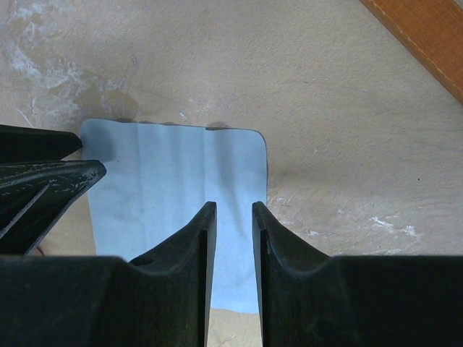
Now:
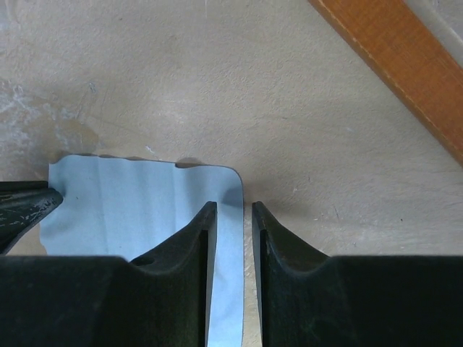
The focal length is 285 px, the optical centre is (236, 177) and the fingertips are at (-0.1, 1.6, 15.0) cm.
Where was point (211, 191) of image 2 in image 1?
[237, 153]
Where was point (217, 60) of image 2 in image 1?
[244, 30]
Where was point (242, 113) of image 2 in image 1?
[267, 79]
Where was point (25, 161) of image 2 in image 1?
[75, 129]
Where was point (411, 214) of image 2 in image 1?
[429, 173]
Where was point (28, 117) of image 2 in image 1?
[79, 89]
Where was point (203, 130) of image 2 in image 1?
[231, 96]
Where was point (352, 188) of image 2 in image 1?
[370, 148]
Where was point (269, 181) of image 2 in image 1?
[291, 142]
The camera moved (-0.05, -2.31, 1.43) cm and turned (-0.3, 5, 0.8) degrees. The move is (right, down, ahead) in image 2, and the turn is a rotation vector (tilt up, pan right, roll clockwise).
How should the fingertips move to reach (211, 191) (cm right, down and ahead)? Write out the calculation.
In image 1: (237, 153)
Lens distortion: small
Without the rotation = (237, 153) rotated by (0.3, -5, -0.8) degrees = (212, 152)
Shift in y = 152 - 191 = -39 px
Pixels from centre = 152 - 177 = -25 px
Depth = (focal length × move down - pixels from centre × move ahead) / shift = (285 × (-2.31) - (-25) × 1.43) / (-39) = (-658.35 - (-35.75)) / (-39) = -622.6 / (-39) = 16.0 cm
Right of the camera = (x - centre x) × depth / focal length = (211 - 236) × 16.0 / 285 = -1.4 cm
Down from the camera = (y - centre y) × depth / focal length = (191 - 177) × 16.0 / 285 = 0.8 cm
From the fingertips = (right, down, depth) - fingertips = (-1.4, 0.8, 16.0) - (-0.1, 1.6, 15.0) = (-1.3, -0.8, 1.0) cm
Is that point where the fingertips would close? maybe
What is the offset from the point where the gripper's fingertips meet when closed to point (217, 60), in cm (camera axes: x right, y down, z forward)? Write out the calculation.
In image 1: (244, 30)
Lens distortion: small
Without the rotation = (244, 30) rotated by (0.3, -5, -0.8) degrees = (217, 28)
Shift in y = 28 - 60 = -32 px
Pixels from centre = 28 - 177 = -149 px
Depth = (focal length × move down - pixels from centre × move ahead) / shift = (285 × (-2.31) - (-149) × 1.43) / (-32) = (-658.35 - (-213.07)) / (-32) = -445.28 / (-32) = 13.9 cm
Right of the camera = (x - centre x) × depth / focal length = (217 - 236) × 13.9 / 285 = -0.9 cm
Down from the camera = (y - centre y) × depth / focal length = (60 - 177) × 13.9 / 285 = -5.7 cm
From the fingertips = (right, down, depth) - fingertips = (-0.9, -5.7, 13.9) - (-0.1, 1.6, 15.0) = (-0.8, -7.3, -1.1) cm
Is that point where the fingertips would close? no
